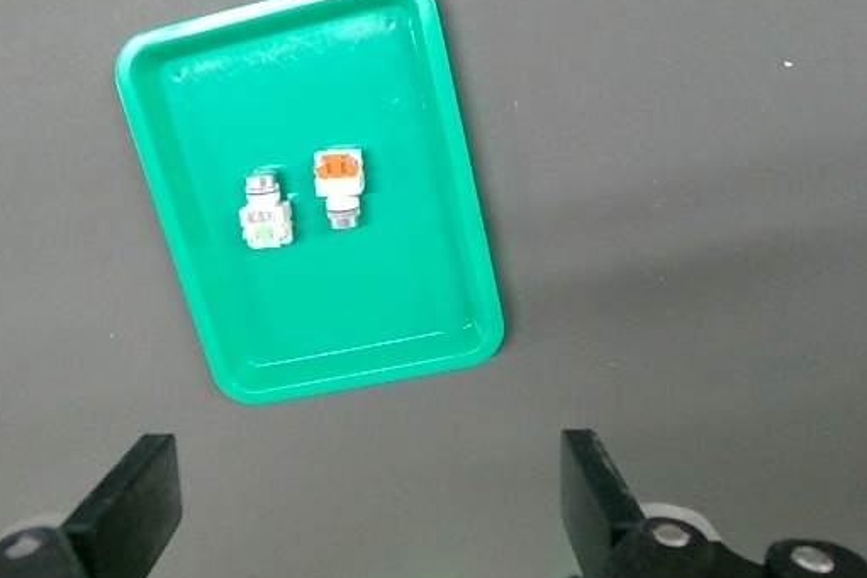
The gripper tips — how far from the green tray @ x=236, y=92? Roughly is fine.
Close to 44 cm.
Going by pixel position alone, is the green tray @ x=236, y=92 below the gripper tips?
No.
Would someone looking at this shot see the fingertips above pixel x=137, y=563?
Yes.
